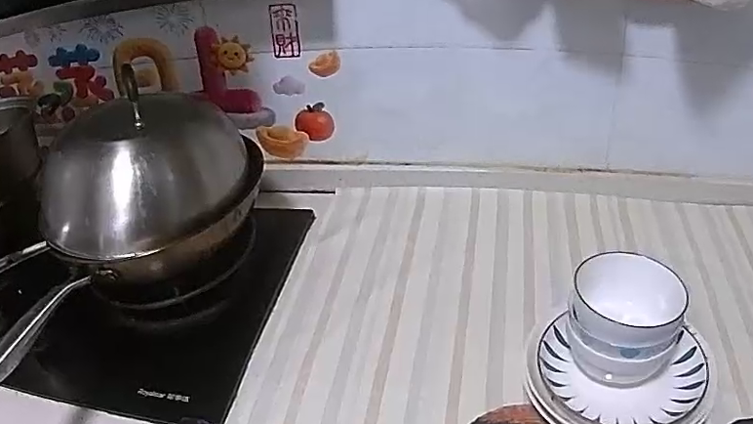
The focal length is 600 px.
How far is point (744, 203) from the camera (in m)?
0.854
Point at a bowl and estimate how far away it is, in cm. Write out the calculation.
Pixel: (627, 301)
Opposite edges: (572, 293), (683, 315)
Span in pixels = √((683 − 572)² + (315 − 293)²) = 113 px
Actual span ≈ 10.7 cm
Depth = focal length × actual span ÷ span in pixels = 600 × 10.7 ÷ 113 = 56.8 cm
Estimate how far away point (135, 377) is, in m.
0.588
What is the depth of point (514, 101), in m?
0.806
